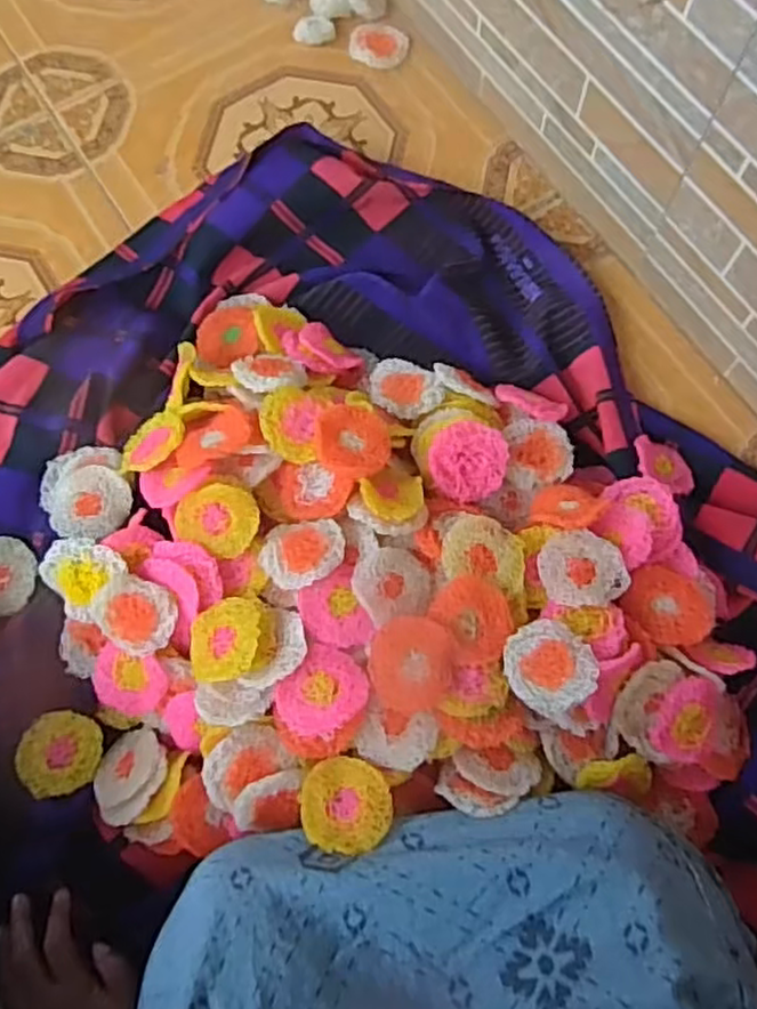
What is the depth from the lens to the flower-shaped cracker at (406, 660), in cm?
58.4
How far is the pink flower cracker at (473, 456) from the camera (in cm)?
66.3
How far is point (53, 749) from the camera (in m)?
0.647
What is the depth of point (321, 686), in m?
0.576
